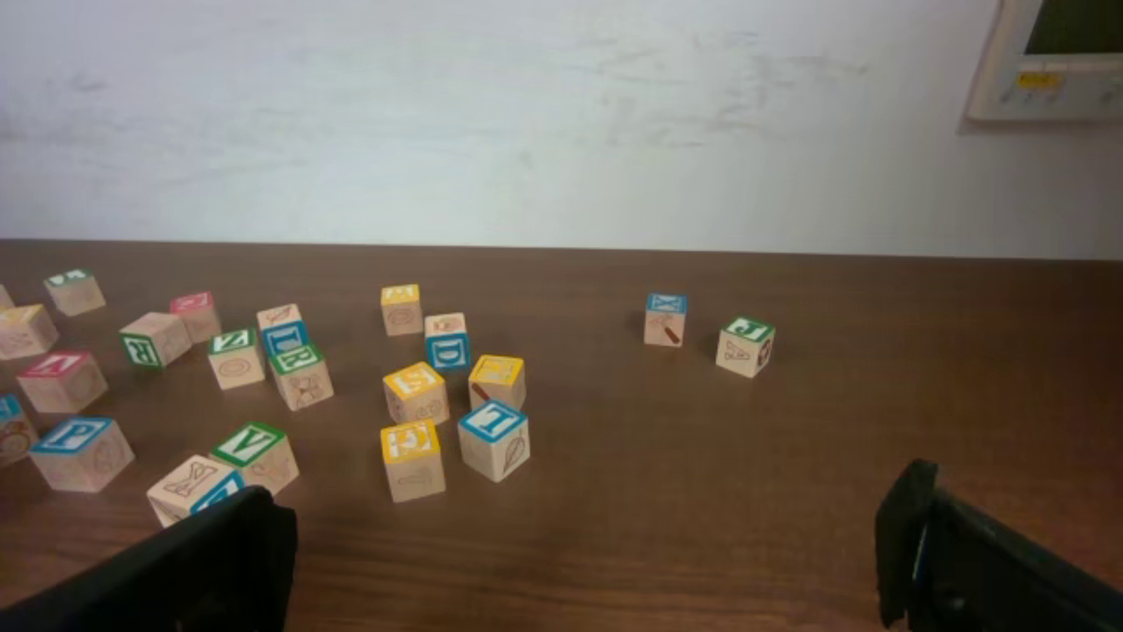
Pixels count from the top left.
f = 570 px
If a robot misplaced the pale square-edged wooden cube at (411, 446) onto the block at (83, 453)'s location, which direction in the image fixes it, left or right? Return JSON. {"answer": "right"}
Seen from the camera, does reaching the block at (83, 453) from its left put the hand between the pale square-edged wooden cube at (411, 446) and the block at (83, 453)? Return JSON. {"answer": "no"}
